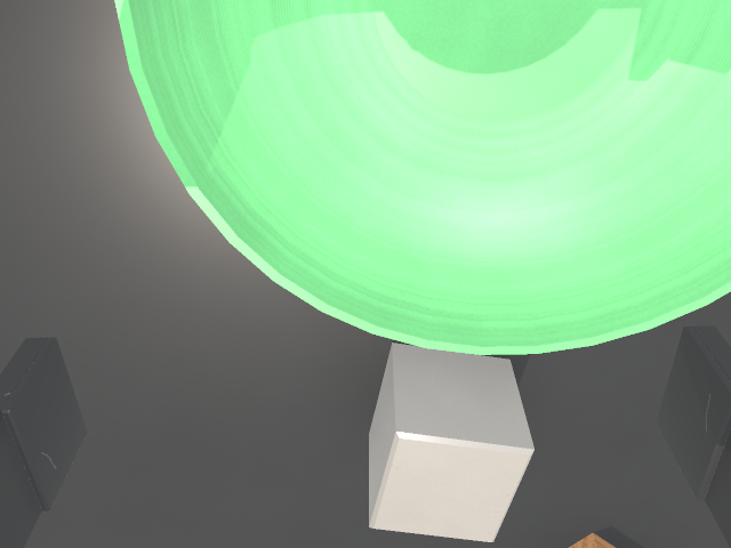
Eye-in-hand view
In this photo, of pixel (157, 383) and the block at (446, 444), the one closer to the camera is the block at (446, 444).
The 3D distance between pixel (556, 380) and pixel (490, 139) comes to 10.9cm.
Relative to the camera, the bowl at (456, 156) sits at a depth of 21.0cm.
